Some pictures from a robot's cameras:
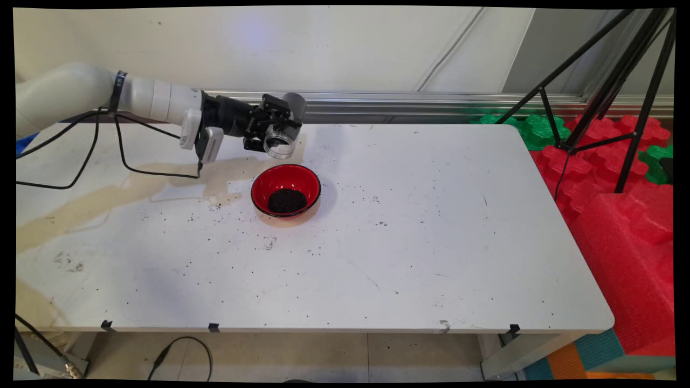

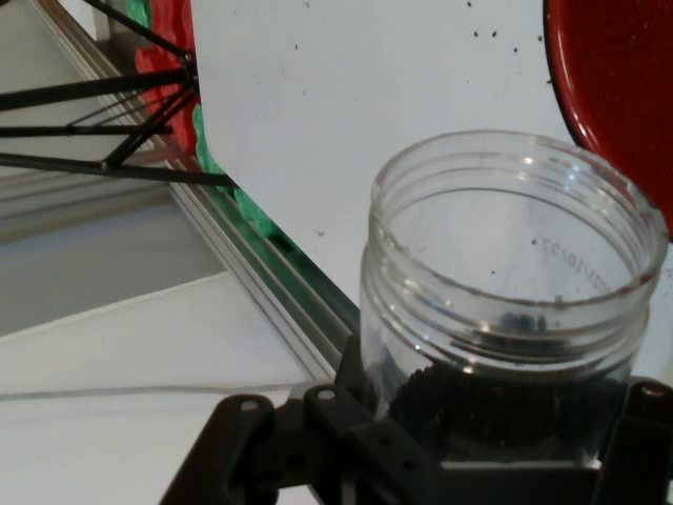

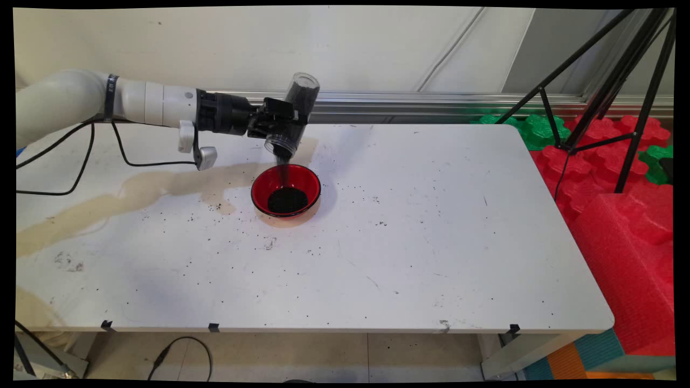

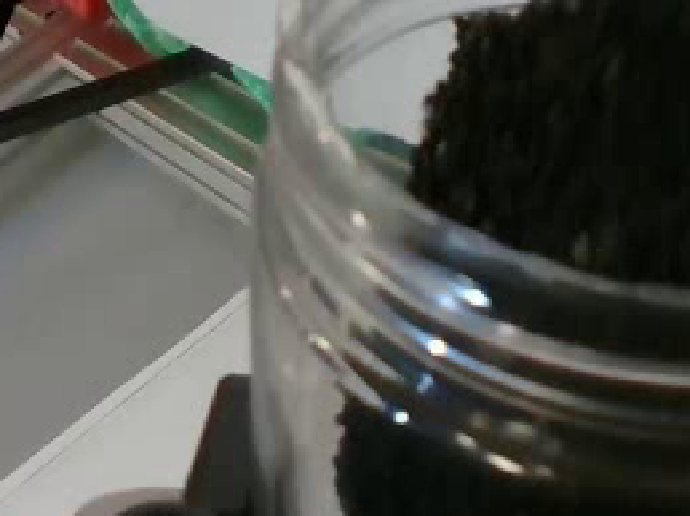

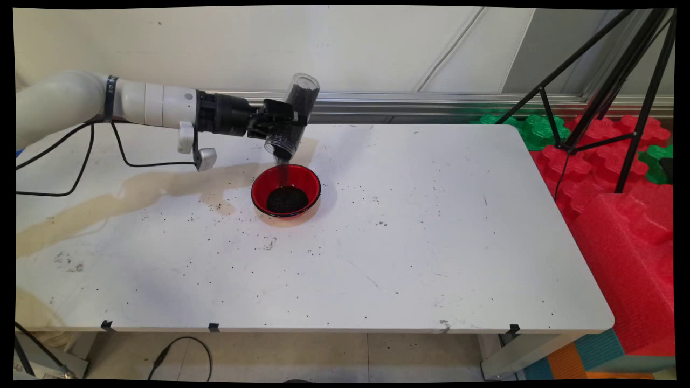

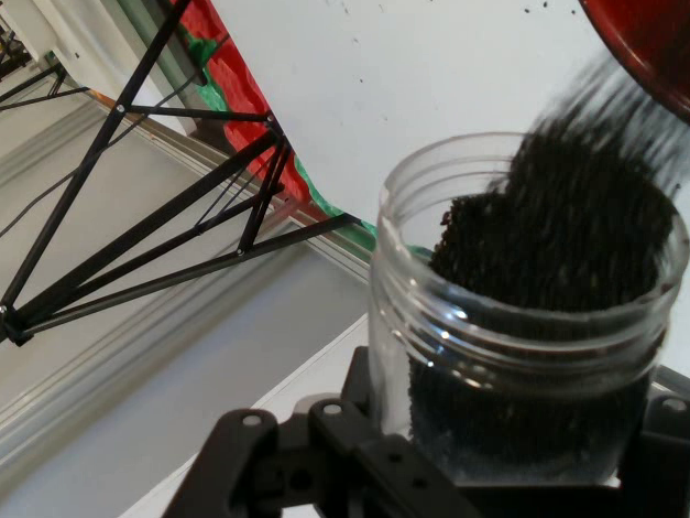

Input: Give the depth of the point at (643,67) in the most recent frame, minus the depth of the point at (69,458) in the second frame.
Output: -45.1 centimeters.
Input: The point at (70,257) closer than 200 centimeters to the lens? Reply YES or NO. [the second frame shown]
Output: YES.
